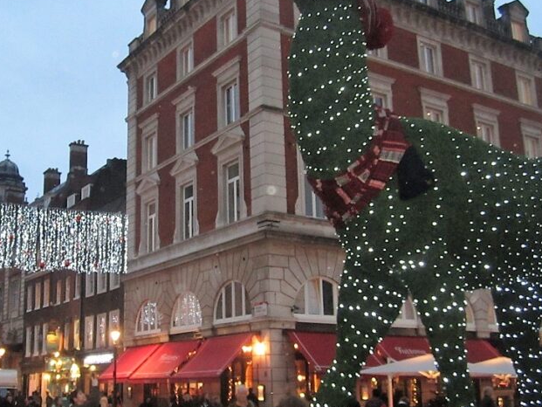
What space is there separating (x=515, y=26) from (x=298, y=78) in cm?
2747

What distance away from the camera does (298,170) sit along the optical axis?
24.2 meters

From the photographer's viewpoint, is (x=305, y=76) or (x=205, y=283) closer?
(x=305, y=76)

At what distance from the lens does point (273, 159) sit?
23632 mm

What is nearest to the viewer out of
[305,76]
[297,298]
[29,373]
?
[305,76]

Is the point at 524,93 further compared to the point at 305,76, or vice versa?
the point at 524,93

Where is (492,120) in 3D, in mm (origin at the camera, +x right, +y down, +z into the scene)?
(8675, -3244, 30516)

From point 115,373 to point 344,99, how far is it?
21.6 meters

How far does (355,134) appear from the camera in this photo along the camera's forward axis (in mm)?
7804

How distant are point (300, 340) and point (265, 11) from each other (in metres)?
10.6

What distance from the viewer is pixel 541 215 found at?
28.2 feet

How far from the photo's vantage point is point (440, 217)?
7.96m

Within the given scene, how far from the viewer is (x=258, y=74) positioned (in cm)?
2427

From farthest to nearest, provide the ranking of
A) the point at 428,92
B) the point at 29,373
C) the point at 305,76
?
the point at 29,373 → the point at 428,92 → the point at 305,76

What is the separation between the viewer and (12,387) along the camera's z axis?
37710 mm

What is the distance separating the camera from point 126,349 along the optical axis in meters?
29.7

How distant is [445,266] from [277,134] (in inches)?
649

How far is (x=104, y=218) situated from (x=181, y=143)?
475cm

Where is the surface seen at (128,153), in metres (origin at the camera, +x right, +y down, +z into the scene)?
(-6.05, -2.14, 31.59)

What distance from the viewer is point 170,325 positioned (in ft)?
89.7

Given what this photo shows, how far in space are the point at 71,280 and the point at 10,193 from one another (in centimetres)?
2460

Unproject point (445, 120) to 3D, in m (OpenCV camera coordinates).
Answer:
(6.48, -3.08, 28.83)

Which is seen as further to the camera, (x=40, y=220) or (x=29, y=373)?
(x=29, y=373)
